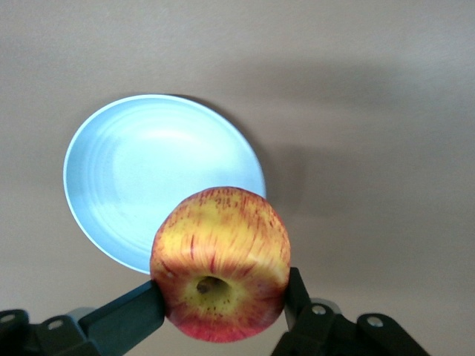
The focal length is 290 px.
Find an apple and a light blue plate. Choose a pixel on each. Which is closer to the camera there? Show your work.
Apple: pixel (220, 259), depth ≈ 11.7 cm
Light blue plate: pixel (147, 151), depth ≈ 28.5 cm
Compare the depths: 11.7 < 28.5
Answer: apple
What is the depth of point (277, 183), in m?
0.298
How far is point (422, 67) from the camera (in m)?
0.252
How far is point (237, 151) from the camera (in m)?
0.272
